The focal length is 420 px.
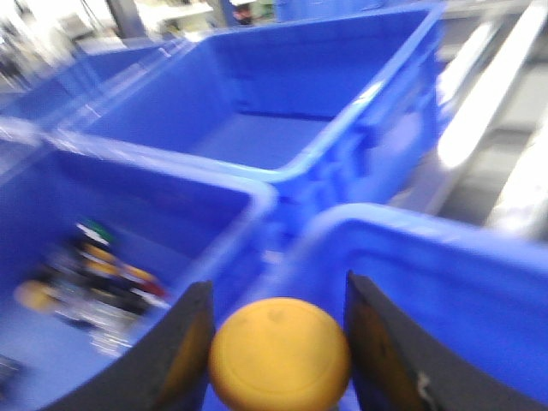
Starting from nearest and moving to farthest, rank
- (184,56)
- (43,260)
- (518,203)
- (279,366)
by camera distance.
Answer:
(279,366) → (518,203) → (43,260) → (184,56)

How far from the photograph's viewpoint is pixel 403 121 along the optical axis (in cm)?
44.9

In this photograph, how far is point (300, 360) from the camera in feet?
0.300

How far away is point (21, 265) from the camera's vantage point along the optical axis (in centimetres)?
59.0

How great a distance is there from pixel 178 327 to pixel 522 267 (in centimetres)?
18.9

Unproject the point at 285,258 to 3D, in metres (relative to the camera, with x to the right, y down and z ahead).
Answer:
(0.009, 0.039, 0.263)

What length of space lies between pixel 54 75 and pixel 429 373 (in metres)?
1.066

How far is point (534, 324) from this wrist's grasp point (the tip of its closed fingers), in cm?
18.1

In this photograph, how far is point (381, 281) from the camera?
0.292m

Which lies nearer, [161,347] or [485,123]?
[161,347]

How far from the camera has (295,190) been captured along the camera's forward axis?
33.8cm

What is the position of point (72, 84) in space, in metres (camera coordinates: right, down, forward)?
(-0.459, -0.258, 0.982)

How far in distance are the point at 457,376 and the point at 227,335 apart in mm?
51

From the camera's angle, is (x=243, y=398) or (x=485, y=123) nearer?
(x=243, y=398)

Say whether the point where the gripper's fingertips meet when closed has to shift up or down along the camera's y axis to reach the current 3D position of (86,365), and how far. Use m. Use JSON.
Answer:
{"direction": "down", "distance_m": 0.144}

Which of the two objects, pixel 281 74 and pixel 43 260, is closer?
pixel 43 260

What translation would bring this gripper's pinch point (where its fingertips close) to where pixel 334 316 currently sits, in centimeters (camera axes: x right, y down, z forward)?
(4.1, 5.3, 18.1)

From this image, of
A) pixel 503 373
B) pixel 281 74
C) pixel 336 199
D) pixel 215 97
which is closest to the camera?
pixel 503 373

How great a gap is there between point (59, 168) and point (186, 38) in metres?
0.319

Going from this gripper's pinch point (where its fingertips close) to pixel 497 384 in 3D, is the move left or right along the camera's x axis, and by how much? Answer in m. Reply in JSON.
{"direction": "right", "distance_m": 0.032}

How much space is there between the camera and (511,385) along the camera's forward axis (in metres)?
0.276

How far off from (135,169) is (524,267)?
0.346m

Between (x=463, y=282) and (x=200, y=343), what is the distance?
0.634 ft

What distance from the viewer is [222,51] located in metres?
0.733

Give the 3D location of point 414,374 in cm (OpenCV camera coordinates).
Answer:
(2.3, 2.9, 6.9)

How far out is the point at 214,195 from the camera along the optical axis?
365mm

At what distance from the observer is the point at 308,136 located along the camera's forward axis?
0.670 metres
